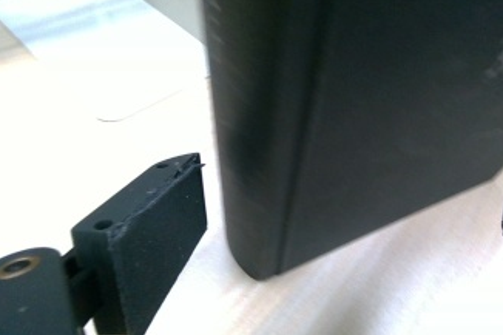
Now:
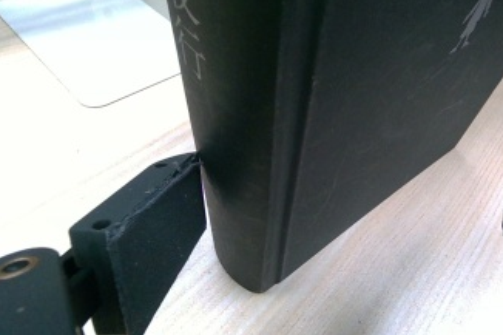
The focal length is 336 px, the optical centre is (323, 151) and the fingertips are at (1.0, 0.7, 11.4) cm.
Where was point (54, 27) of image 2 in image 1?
[59, 33]
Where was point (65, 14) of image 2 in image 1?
[70, 20]
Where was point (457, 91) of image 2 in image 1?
[495, 119]
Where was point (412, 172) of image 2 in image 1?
[438, 195]
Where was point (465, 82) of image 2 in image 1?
out of view
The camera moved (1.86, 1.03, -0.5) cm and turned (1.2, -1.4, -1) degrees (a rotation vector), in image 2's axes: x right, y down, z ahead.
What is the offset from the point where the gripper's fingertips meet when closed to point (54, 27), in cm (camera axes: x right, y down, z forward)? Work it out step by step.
Match in image 1: (59, 33)
Lens distortion: small
Without the rotation = (59, 33) rotated by (-1.2, 1.4, 1) degrees = (76, 39)
Disparity in x = 76 − 54 = 22 px
Pixels from centre = 76 − 323 = -247 px
Depth = (focal length × move right − pixels from centre × move ahead) ÷ disparity = (336 × 1.86 − (-247) × (-0.5)) ÷ 22 = (624.96 − 123.5) ÷ 22 = 501.46 ÷ 22 = 22.8 cm
Right of the camera ≈ -18.5 cm
Down from the camera ≈ -8.5 cm
Offset = (right, down, depth) − fingertips = (-18.5, -8.5, 22.8) − (1.0, 0.7, 11.4) = (-19.5, -9.2, 11.4) cm
Would the fingertips close on that exact spot? no
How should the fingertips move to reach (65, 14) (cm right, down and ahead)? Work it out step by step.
Match in image 1: (70, 20)
Lens distortion: small
Without the rotation = (70, 20) rotated by (-1.2, 1.4, 1) degrees = (87, 26)
Disparity in x = 87 − 65 = 22 px
Pixels from centre = 87 − 323 = -236 px
Depth = (focal length × move right − pixels from centre × move ahead) ÷ disparity = (336 × 1.86 − (-236) × (-0.5)) ÷ 22 = (624.96 − 118) ÷ 22 = 506.96 ÷ 22 = 23.0 cm
Right of the camera ≈ -17.9 cm
Down from the camera ≈ -9.5 cm
Offset = (right, down, depth) − fingertips = (-17.9, -9.5, 23.0) − (1.0, 0.7, 11.4) = (-18.9, -10.2, 11.6) cm
Would the fingertips close on that exact spot? no
